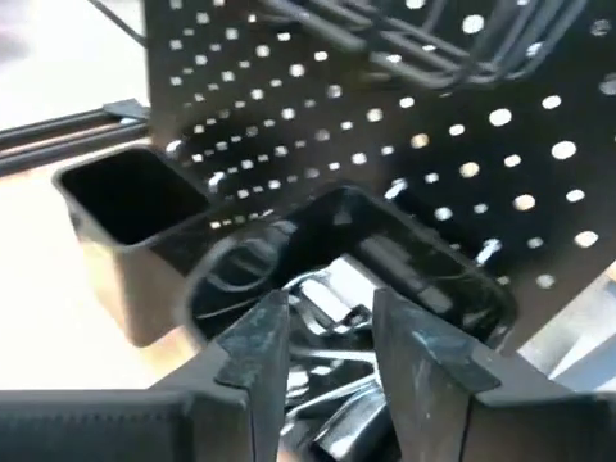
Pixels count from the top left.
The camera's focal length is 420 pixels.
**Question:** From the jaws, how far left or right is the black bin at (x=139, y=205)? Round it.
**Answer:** 14 cm left.

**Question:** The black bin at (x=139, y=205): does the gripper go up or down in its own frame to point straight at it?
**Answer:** Down.

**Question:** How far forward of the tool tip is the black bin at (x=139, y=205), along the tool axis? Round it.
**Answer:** Roughly 23 cm.

